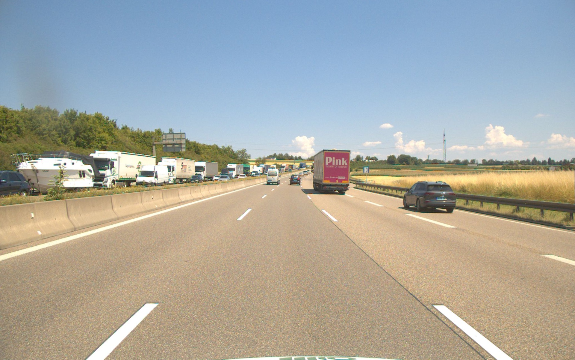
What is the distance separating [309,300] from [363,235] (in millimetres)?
7371

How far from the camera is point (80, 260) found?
8756mm

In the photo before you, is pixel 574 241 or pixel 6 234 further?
pixel 574 241

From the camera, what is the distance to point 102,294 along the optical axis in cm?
625

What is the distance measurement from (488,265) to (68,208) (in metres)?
10.7

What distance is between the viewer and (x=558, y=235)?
14187mm

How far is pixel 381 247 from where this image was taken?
36.1 ft

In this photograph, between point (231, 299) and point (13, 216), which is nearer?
point (231, 299)

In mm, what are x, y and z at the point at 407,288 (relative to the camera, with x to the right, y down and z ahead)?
(1622, 1496, 6829)

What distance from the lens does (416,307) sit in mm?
5864

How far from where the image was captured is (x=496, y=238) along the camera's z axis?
13065 millimetres

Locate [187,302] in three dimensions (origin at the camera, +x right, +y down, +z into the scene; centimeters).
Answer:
(-128, 145, 588)

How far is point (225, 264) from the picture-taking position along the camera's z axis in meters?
8.57

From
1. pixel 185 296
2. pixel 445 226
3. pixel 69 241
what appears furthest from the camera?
pixel 445 226

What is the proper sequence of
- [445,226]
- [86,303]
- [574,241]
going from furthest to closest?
[445,226] → [574,241] → [86,303]

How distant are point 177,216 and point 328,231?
23.2 feet

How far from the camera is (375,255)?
9.81 m

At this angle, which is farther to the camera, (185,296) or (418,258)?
(418,258)

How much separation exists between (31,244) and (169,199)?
14030 millimetres

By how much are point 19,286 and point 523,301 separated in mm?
6752

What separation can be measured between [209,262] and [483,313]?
4.79 meters

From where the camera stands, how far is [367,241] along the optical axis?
12.0 m

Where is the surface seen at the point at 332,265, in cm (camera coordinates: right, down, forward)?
(72, 151, 865)
